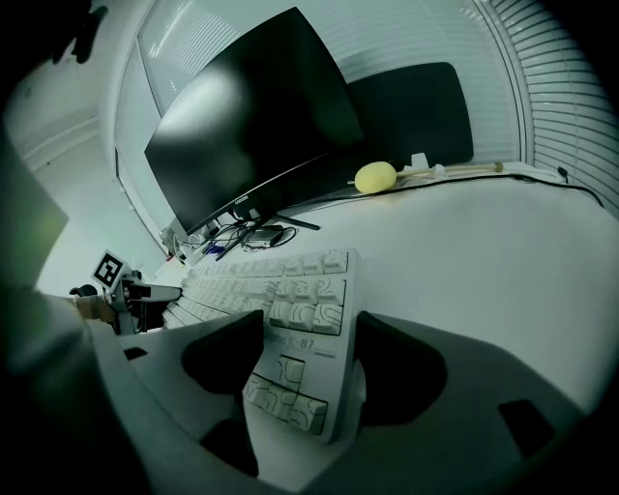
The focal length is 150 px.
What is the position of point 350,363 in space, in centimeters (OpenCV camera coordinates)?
(2.2, 6.6, 6.8)

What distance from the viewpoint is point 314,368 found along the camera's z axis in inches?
2.60

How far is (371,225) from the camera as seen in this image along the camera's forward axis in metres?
0.225

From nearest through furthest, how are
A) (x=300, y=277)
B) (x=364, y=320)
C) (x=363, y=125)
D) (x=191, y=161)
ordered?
(x=364, y=320), (x=300, y=277), (x=363, y=125), (x=191, y=161)

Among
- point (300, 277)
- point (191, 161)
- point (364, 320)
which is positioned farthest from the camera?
point (191, 161)

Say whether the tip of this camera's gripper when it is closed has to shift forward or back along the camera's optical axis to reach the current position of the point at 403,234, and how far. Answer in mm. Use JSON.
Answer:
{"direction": "forward", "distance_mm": 74}

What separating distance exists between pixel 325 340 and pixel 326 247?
169 millimetres

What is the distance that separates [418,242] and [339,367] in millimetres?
169

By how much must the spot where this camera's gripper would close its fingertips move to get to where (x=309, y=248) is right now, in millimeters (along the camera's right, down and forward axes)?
(4, -47, 142)

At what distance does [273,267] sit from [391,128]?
1.275ft

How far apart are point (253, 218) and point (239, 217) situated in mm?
64

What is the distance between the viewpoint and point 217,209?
0.374 m

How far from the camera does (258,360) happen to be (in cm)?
7.7

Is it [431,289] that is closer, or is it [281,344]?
[281,344]

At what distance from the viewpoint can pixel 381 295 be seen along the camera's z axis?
0.445ft

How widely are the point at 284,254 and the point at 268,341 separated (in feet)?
0.616

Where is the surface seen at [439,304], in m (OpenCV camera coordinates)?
(0.116, 0.053, 0.101)

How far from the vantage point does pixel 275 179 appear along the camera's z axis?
303 millimetres

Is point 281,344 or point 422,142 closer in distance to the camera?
point 281,344

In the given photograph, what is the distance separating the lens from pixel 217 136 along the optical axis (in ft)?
0.857

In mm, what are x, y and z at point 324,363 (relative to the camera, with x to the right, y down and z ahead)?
(7, 63, 66)

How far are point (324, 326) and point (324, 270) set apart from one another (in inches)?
1.43

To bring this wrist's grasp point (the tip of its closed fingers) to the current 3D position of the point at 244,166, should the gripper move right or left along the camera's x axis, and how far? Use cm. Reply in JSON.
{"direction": "left", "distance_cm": 14.6}

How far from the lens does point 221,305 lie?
116mm

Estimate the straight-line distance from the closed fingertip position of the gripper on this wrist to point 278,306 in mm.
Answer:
23

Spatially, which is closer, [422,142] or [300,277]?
[300,277]

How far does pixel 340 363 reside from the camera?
63mm
